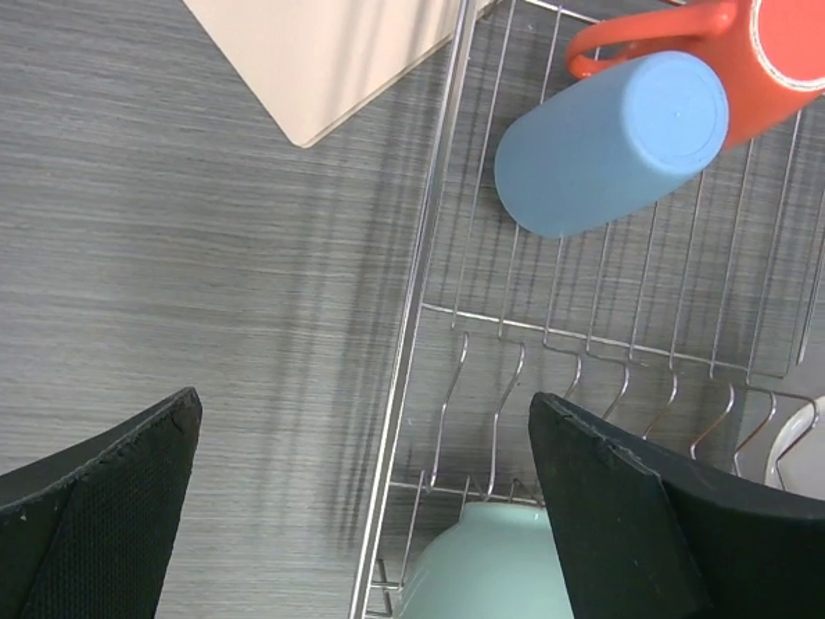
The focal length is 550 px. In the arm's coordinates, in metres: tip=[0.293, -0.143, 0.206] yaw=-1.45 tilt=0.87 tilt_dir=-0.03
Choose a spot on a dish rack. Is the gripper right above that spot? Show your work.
Dish rack: at (666, 319)
Going straight down, the gripper lands at: (320, 360)
Error right in the image ≈ 0.240 m
Error up in the image ≈ 0.026 m
Image right, in the arm's axes = (cos(yaw), sin(yaw)) = (cos(-1.45), sin(-1.45)) = (0.121, -0.993)
Image up, in the arm's axes = (-sin(yaw), cos(yaw)) = (0.993, 0.121)
Move = error right × image right + error up × image up = 0.240 × (0.121, -0.993) + 0.026 × (0.993, 0.121) = (0.055, -0.235) m
Target = tip + move = (0.293, -0.143) + (0.055, -0.235) = (0.348, -0.378) m
Distance to move = √(0.055² + (-0.235)²) = 0.241 m
Lined up (within 0.02 m)? 0.241 ≥ 0.02, so no
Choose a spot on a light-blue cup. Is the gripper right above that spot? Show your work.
Light-blue cup: at (628, 132)
Going straight down, the gripper lands at: (320, 360)
Error right in the image ≈ 0.117 m
Error up in the image ≈ 0.101 m
Image right, in the arm's axes = (cos(yaw), sin(yaw)) = (cos(-1.45), sin(-1.45)) = (0.121, -0.993)
Image up, in the arm's axes = (-sin(yaw), cos(yaw)) = (0.993, 0.121)
Move = error right × image right + error up × image up = 0.117 × (0.121, -0.993) + 0.101 × (0.993, 0.121) = (0.114, -0.104) m
Target = tip + move = (0.293, -0.143) + (0.114, -0.104) = (0.407, -0.247) m
Distance to move = √(0.114² + (-0.104)²) = 0.154 m
Lined up (within 0.02 m)? 0.154 ≥ 0.02, so no
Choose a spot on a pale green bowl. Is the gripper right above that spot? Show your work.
Pale green bowl: at (487, 586)
Going straight down, the gripper lands at: (320, 360)
Error right in the image ≈ 0.069 m
Error up in the image ≈ -0.098 m
Image right, in the arm's axes = (cos(yaw), sin(yaw)) = (cos(-1.45), sin(-1.45)) = (0.121, -0.993)
Image up, in the arm's axes = (-sin(yaw), cos(yaw)) = (0.993, 0.121)
Move = error right × image right + error up × image up = 0.069 × (0.121, -0.993) + (-0.098) × (0.993, 0.121) = (-0.089, -0.080) m
Target = tip + move = (0.293, -0.143) + (-0.089, -0.080) = (0.204, -0.223) m
Distance to move = √((-0.089)² + (-0.080)²) = 0.120 m
Lined up (within 0.02 m)? 0.120 ≥ 0.02, so no
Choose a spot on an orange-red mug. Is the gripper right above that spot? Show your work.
Orange-red mug: at (761, 45)
Going straight down, the gripper lands at: (320, 360)
Error right in the image ≈ 0.182 m
Error up in the image ≈ 0.143 m
Image right, in the arm's axes = (cos(yaw), sin(yaw)) = (cos(-1.45), sin(-1.45)) = (0.121, -0.993)
Image up, in the arm's axes = (-sin(yaw), cos(yaw)) = (0.993, 0.121)
Move = error right × image right + error up × image up = 0.182 × (0.121, -0.993) + 0.143 × (0.993, 0.121) = (0.164, -0.163) m
Target = tip + move = (0.293, -0.143) + (0.164, -0.163) = (0.457, -0.306) m
Distance to move = √(0.164² + (-0.163)²) = 0.231 m
Lined up (within 0.02 m)? 0.231 ≥ 0.02, so no
